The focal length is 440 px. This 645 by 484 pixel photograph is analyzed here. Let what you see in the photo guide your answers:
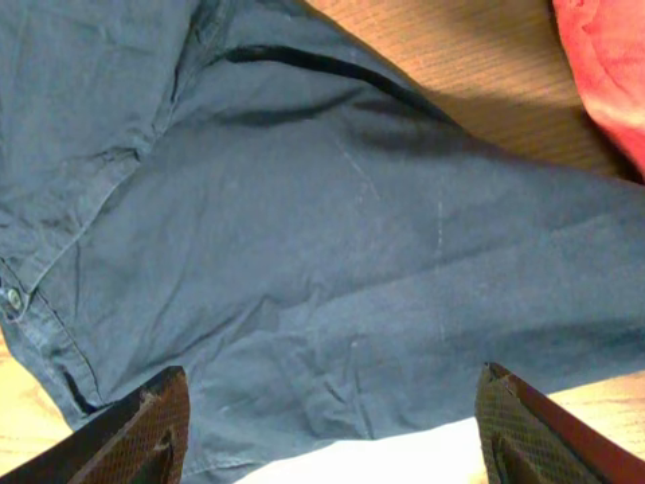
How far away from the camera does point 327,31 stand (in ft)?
0.838

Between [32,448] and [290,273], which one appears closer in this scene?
[290,273]

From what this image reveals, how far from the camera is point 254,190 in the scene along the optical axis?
28.5 centimetres

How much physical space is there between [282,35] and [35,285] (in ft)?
0.895

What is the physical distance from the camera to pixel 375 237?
26.0 cm

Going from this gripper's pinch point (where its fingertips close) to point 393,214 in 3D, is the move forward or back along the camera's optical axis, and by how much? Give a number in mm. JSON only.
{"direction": "forward", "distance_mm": 159}

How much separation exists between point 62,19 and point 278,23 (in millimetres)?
159

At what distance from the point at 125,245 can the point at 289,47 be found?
0.181m

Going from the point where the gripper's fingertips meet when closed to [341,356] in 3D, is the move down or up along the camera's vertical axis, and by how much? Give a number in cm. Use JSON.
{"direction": "down", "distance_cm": 3.8}

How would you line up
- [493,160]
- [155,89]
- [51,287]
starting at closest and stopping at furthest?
[493,160] → [155,89] → [51,287]

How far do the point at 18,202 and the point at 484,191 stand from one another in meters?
0.339

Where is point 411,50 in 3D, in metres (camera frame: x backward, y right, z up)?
(-0.246, 0.051, 0.109)

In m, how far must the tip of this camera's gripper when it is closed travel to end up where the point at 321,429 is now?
0.211

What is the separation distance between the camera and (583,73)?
216 millimetres

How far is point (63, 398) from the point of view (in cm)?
36.1

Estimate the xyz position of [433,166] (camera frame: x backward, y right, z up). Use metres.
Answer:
(-0.240, 0.062, 0.042)

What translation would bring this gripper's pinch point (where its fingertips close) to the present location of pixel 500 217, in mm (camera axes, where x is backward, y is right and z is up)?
(-132, 92, 47)

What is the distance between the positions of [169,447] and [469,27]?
0.802ft

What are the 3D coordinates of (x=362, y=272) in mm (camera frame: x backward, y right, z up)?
(-264, 24, -18)

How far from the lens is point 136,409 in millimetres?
73

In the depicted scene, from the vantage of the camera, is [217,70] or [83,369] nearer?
[217,70]

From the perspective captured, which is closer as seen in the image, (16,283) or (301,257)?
(301,257)

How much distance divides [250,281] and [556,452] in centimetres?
24.9

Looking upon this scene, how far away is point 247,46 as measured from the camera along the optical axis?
10.60 inches

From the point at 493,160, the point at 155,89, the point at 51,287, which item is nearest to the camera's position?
the point at 493,160

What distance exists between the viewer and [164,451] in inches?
3.29

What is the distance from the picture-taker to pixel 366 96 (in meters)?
0.256
